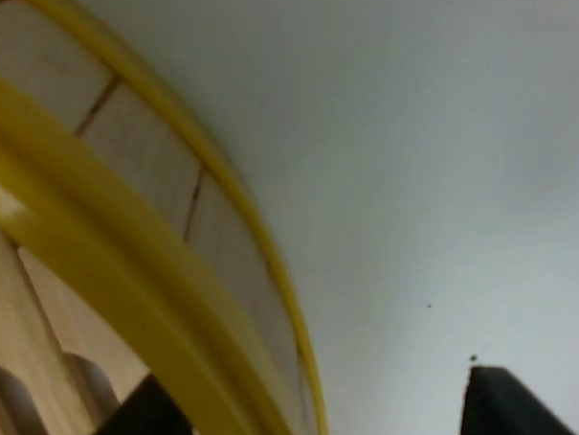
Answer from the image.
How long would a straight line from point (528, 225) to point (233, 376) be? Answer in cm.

7.7

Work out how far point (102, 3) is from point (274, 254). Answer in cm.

4.9

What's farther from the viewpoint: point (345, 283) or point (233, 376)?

point (345, 283)

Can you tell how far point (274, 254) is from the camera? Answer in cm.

14.9

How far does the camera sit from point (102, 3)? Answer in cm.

13.4

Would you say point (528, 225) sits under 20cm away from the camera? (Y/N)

Y

